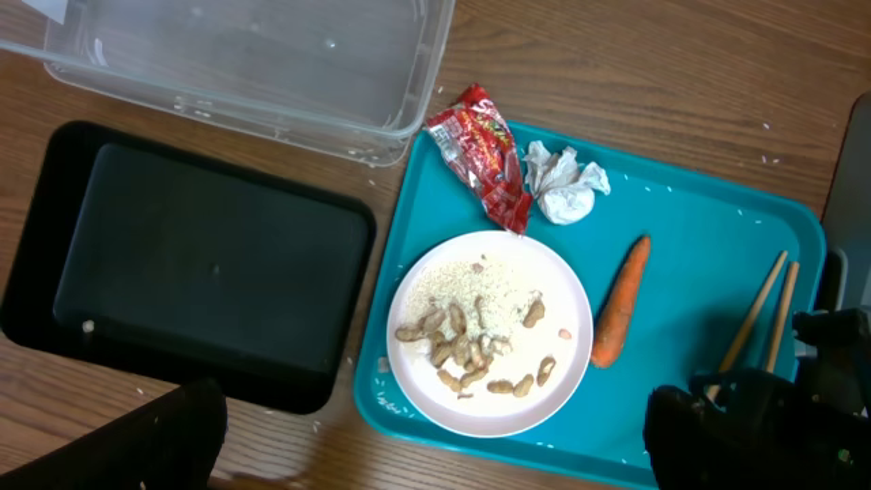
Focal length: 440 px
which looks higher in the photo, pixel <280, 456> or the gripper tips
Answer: The gripper tips
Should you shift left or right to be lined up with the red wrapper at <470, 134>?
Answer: Right
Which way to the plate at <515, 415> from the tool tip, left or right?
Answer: Right
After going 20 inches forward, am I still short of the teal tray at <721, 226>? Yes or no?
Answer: No
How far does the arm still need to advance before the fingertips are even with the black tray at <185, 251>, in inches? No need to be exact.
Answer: 11 inches
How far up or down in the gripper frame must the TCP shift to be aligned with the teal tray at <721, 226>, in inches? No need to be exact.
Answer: 4 inches down
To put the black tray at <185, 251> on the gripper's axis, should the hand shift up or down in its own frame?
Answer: Down
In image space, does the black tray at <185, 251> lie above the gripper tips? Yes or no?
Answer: Yes
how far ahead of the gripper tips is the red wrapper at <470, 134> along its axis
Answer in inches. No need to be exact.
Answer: 13 inches
